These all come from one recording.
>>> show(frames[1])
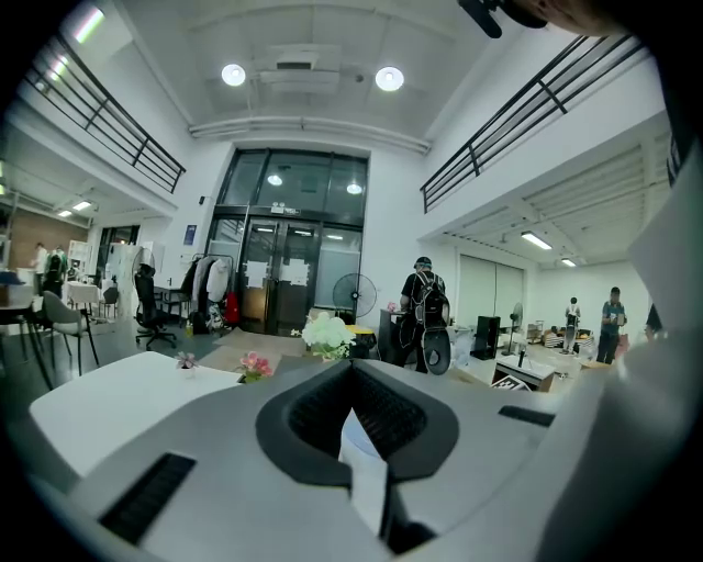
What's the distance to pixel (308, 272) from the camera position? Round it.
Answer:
3.7 metres.
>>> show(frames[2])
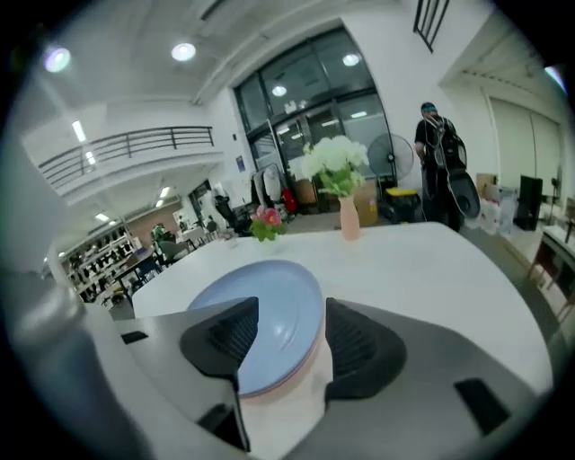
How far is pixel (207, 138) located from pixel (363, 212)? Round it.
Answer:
I'd say 5.5 metres.
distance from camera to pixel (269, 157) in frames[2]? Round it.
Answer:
I'd say 3.8 metres.
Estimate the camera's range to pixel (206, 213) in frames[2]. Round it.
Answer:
Close to 6.7 metres.
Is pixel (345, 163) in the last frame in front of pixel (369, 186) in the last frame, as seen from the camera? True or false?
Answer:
true
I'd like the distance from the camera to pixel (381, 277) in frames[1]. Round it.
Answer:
That's 3.7 metres.
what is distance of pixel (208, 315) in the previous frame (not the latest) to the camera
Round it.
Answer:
Estimated at 2.9 metres.
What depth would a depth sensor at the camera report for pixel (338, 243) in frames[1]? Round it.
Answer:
3.9 metres, roughly.
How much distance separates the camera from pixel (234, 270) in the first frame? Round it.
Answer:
Its depth is about 3.3 metres.
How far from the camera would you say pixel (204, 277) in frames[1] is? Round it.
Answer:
Pixel (204, 277) in frames[1] sits about 2.8 metres away.
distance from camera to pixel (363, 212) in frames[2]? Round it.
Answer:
Maybe 2.4 metres.
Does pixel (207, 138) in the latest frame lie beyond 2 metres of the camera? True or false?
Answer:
true
